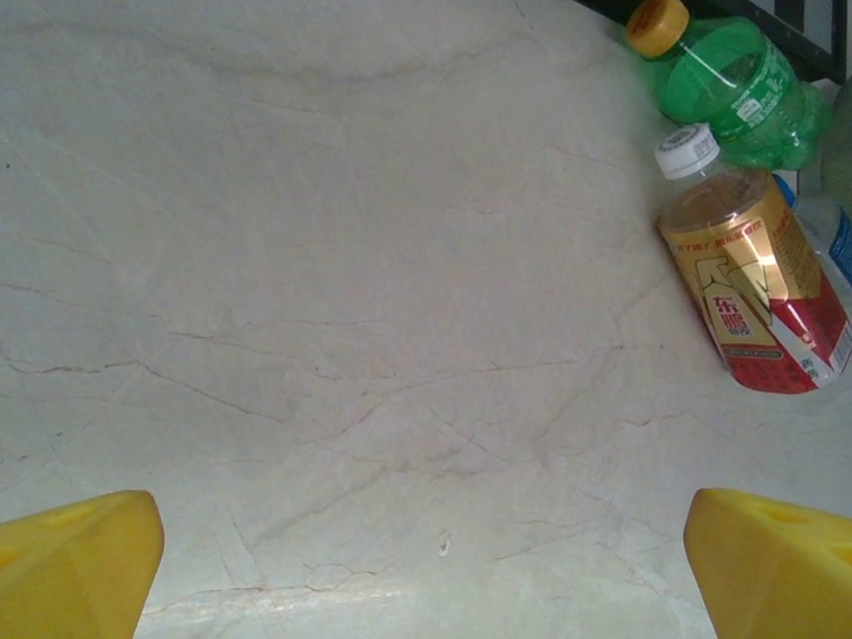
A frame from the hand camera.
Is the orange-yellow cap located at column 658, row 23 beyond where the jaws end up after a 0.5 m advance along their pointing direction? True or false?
false
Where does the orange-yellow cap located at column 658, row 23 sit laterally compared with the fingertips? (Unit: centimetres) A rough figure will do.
right 13 cm
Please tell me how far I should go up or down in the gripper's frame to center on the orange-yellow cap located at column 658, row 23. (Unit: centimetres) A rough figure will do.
up 9 cm
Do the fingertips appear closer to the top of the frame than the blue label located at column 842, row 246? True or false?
false
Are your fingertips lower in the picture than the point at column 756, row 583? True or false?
false
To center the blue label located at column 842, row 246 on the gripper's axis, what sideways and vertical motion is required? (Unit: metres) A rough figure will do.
right 0.29 m, then down 0.04 m
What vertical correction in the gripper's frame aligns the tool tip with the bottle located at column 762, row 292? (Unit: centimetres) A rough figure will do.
down 4 cm
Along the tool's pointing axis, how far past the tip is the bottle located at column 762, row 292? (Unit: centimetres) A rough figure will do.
approximately 21 cm
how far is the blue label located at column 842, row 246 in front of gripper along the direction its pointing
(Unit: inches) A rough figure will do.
approximately 11 in
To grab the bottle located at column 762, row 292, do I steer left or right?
right
